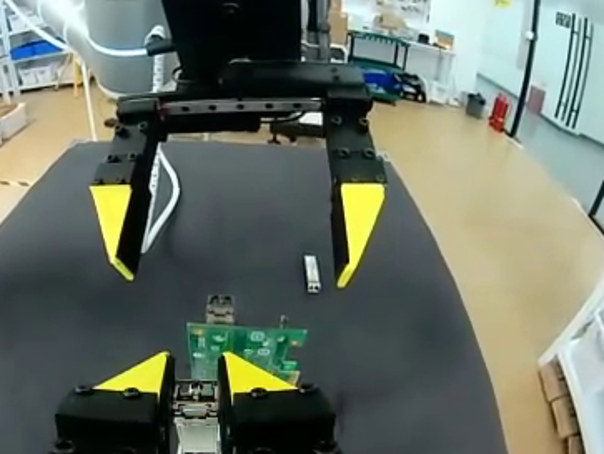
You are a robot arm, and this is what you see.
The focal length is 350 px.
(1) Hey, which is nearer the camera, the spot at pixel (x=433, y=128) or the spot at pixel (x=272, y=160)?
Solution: The spot at pixel (x=272, y=160).
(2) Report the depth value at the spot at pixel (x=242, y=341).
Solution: ~7.2 in.
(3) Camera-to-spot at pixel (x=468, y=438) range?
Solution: ~10.6 in.
